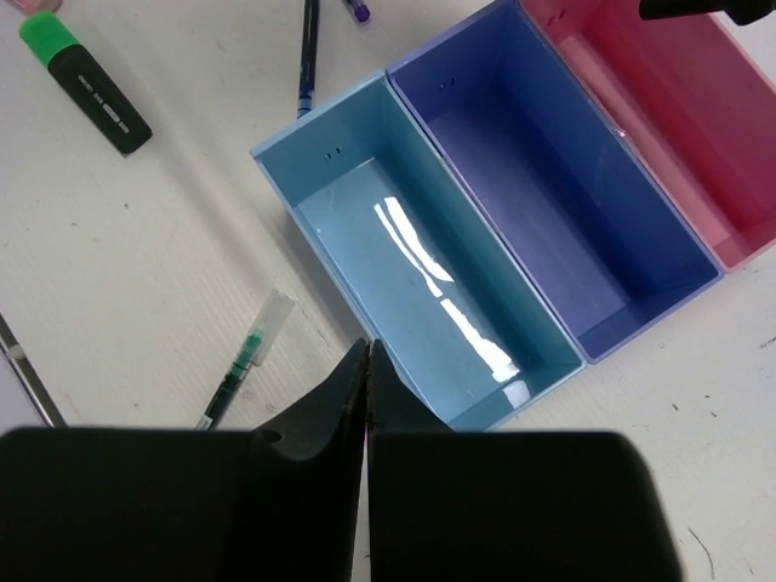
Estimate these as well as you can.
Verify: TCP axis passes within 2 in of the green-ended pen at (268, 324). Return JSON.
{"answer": false}
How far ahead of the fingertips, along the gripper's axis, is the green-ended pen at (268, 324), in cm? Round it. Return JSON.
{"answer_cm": 8}
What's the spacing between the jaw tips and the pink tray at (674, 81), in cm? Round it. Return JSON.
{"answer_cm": 24}
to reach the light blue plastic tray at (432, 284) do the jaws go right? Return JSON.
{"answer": true}
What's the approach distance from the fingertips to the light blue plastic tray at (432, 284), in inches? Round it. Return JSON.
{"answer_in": 4}
